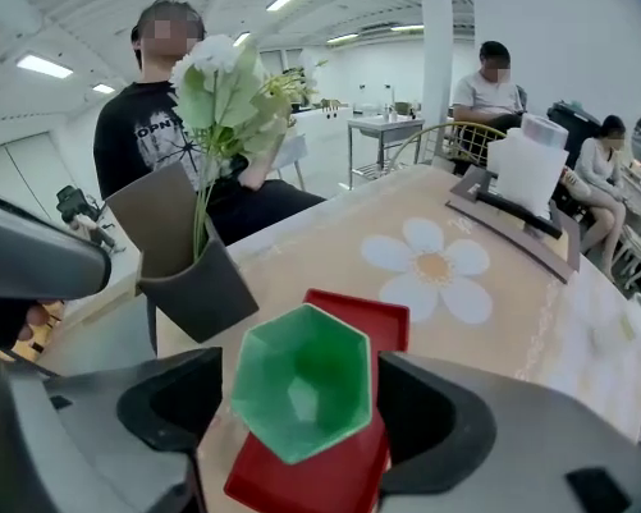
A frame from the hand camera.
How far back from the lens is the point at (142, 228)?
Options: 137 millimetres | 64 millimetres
137 millimetres
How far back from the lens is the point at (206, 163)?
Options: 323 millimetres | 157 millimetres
157 millimetres
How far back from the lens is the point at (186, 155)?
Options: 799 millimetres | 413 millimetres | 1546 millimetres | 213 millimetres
413 millimetres
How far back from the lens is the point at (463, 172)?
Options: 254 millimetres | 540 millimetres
540 millimetres
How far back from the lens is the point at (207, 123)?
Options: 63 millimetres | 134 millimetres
134 millimetres
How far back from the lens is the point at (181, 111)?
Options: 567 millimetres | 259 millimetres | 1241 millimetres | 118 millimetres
118 millimetres
